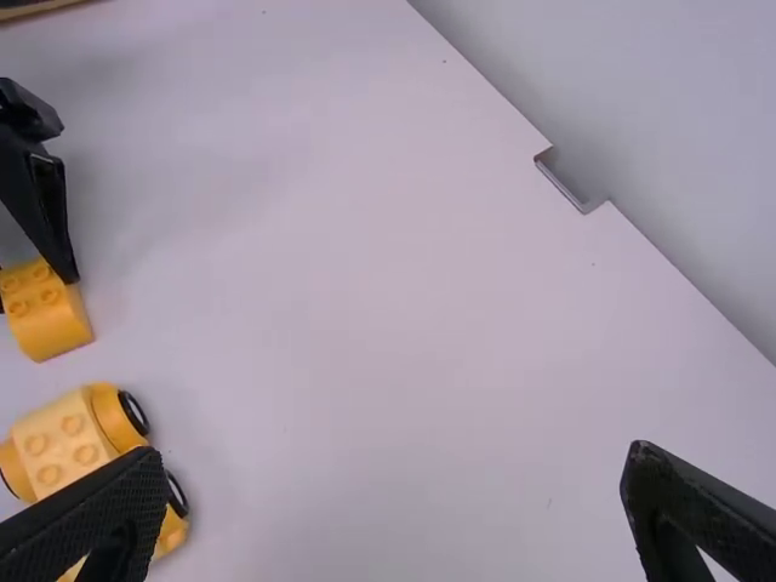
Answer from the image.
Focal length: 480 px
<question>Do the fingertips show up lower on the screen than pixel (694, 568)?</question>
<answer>No.</answer>
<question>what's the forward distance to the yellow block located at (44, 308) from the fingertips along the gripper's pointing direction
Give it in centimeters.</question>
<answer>Around 16.2 centimeters.</answer>
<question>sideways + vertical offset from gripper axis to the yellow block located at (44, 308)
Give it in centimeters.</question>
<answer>19.4 centimeters to the left, then 4.8 centimeters down.</answer>
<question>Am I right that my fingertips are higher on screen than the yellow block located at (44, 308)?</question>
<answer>No.</answer>
